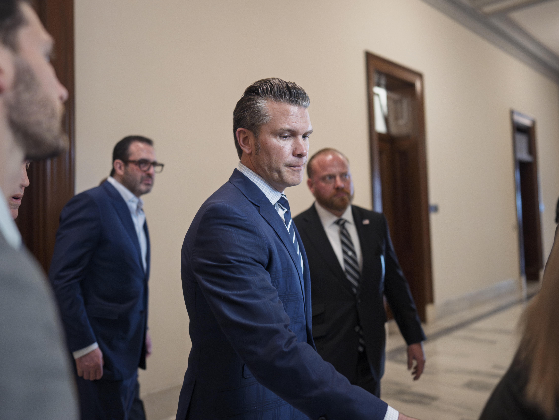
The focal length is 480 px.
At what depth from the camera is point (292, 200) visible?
15.0ft

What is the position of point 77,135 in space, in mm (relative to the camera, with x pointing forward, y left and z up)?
(3199, 1339, 493)

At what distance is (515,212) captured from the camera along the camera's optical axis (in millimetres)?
9363

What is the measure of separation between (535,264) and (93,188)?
1011 cm

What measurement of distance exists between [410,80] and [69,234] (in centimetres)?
526

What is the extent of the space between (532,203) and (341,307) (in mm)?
9313

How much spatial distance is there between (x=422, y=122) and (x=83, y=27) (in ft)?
15.6

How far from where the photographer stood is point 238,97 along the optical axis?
166 inches

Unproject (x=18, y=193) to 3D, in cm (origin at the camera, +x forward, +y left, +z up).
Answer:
(159, 86, 5)

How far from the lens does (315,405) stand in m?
1.13

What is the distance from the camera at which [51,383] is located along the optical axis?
1.57ft

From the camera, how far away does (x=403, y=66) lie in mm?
6394

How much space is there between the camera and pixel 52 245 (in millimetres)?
3043

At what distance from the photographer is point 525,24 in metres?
8.85

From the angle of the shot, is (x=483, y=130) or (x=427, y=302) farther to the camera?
(x=483, y=130)

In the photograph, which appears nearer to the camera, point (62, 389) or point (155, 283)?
point (62, 389)

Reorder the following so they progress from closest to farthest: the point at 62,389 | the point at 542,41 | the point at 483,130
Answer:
the point at 62,389 → the point at 483,130 → the point at 542,41

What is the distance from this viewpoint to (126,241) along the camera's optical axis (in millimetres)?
2680

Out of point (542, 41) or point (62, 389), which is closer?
point (62, 389)

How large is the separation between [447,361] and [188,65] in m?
3.72

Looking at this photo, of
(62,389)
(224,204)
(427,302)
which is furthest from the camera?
(427,302)

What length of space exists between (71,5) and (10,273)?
3209 millimetres

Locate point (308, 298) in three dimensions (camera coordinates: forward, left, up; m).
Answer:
(1.63, -0.10, -0.30)
